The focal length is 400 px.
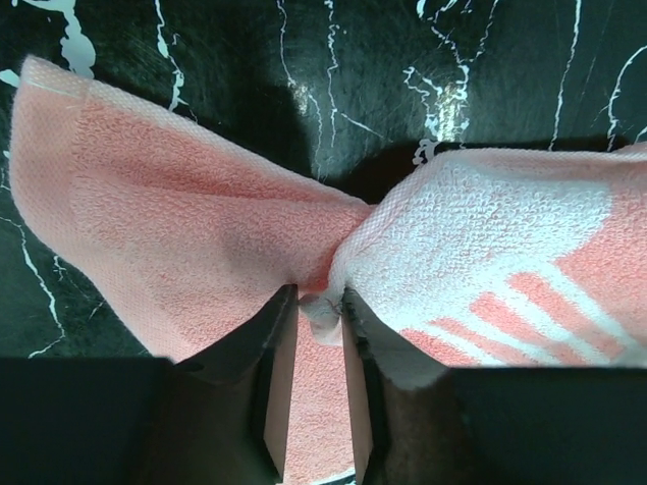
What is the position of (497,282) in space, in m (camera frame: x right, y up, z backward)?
(0.069, -0.016, -0.156)

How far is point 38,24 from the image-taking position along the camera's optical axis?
0.11 meters

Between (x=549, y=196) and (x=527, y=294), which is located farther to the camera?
(x=527, y=294)

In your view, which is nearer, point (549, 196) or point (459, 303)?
point (549, 196)

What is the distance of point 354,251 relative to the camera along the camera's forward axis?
139 mm

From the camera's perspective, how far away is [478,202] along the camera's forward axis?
13.4cm

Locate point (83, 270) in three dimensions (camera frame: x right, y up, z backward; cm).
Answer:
(-8.3, -1.0, -13.7)

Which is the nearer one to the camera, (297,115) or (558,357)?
(297,115)

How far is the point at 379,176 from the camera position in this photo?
14.9cm

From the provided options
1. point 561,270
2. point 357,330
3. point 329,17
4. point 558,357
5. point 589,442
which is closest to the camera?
point 589,442

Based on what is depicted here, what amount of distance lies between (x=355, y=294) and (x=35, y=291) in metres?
0.11

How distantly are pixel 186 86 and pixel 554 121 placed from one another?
0.14m

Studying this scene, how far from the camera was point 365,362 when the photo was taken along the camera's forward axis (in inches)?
3.08

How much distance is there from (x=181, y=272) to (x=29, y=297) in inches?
2.21

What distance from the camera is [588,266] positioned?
155 mm

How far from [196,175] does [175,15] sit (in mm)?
46

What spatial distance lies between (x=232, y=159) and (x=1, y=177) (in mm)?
71

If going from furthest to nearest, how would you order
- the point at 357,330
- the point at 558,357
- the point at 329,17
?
the point at 558,357 > the point at 329,17 > the point at 357,330

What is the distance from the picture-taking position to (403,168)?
15.0cm

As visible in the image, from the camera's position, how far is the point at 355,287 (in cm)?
14.6

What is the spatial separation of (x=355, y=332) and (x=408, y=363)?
22 mm

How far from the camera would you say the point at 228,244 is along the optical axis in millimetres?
137

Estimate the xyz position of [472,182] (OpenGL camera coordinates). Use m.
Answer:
(0.050, 0.020, -0.133)
